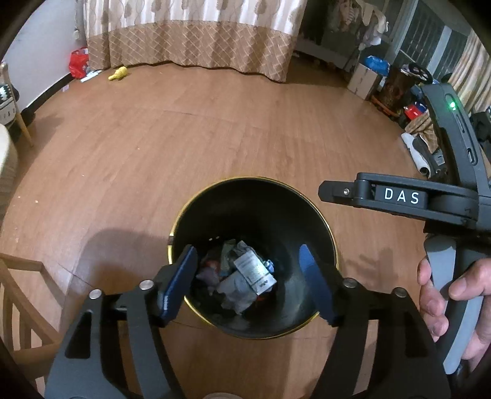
The real-world width of the labelled packet is close to 5.5 centimeters.
Seen from the camera, of the labelled packet and the yellow toy the further one is the yellow toy.
The 3D distance between the yellow toy seen at (118, 73) and the labelled packet seen at (250, 275) comes to 162.3 centimeters.
